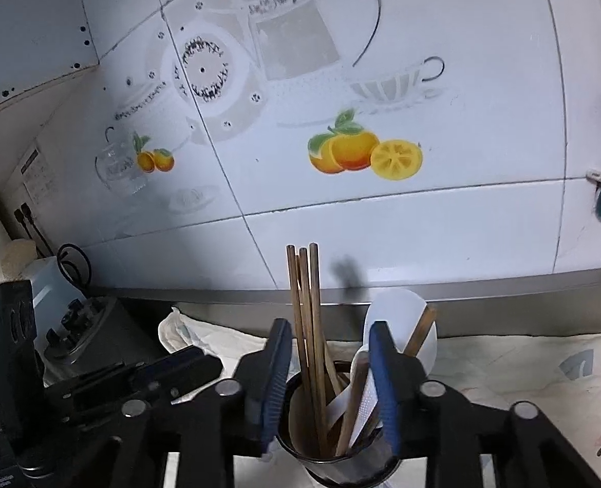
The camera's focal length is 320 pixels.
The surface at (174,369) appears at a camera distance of 172 millimetres.
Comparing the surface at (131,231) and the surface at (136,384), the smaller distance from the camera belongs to the surface at (136,384).
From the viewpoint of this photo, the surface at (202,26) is 232 millimetres away.
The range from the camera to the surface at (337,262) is 345 millimetres.
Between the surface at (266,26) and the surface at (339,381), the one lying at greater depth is the surface at (339,381).
